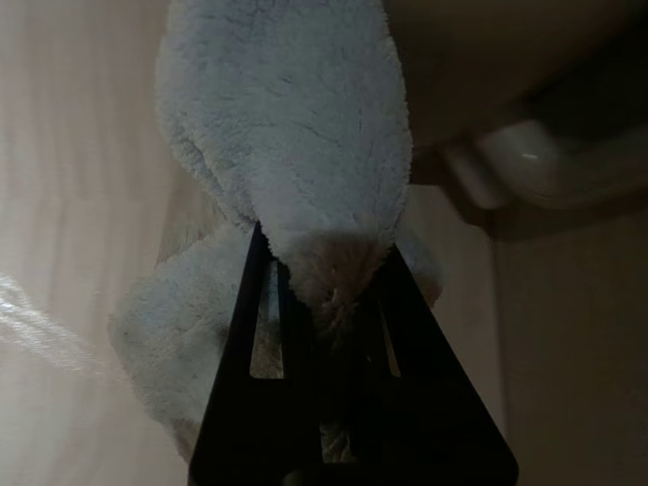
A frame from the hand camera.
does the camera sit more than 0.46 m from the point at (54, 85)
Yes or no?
no
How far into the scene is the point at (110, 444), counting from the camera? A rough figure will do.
approx. 21 cm
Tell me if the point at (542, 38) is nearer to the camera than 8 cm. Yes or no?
no
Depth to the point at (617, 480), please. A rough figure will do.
approx. 20 cm
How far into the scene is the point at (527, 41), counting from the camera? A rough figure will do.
approx. 15 cm
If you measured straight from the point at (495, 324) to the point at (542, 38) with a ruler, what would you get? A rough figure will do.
approx. 16 cm
